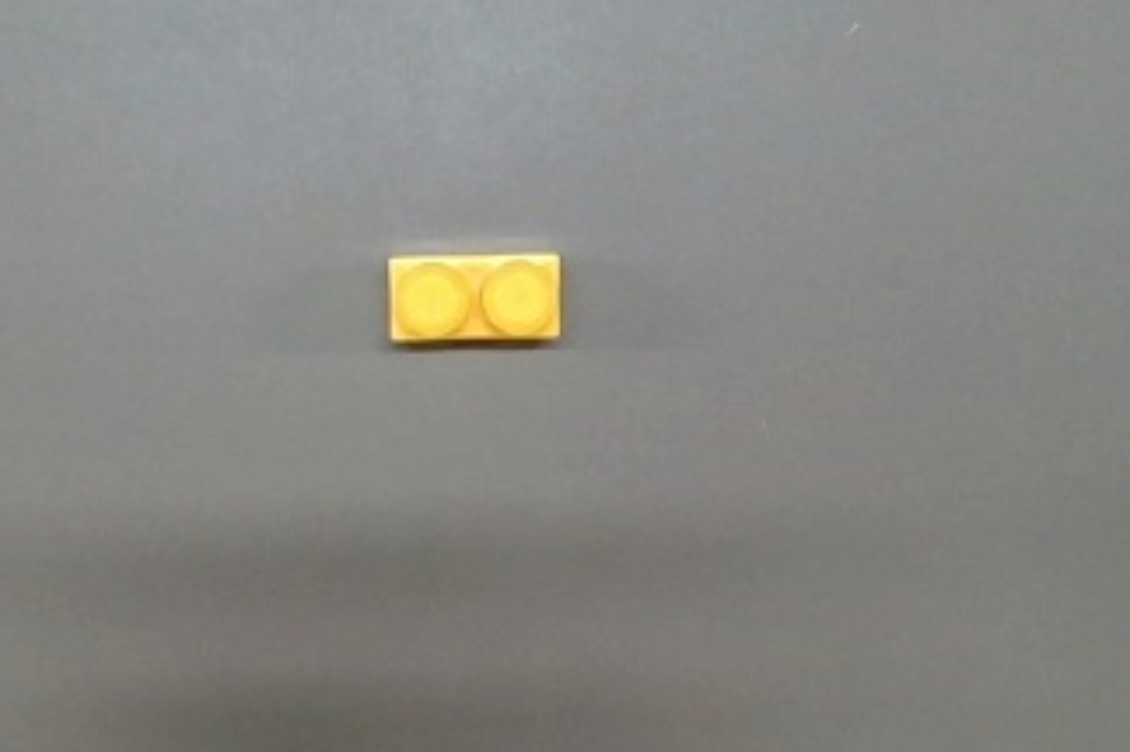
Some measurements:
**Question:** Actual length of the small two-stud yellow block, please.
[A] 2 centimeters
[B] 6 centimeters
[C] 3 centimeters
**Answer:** B

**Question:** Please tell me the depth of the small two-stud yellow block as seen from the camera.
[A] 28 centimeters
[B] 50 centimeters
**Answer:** B

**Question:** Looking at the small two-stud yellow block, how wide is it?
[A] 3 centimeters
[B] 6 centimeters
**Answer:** A

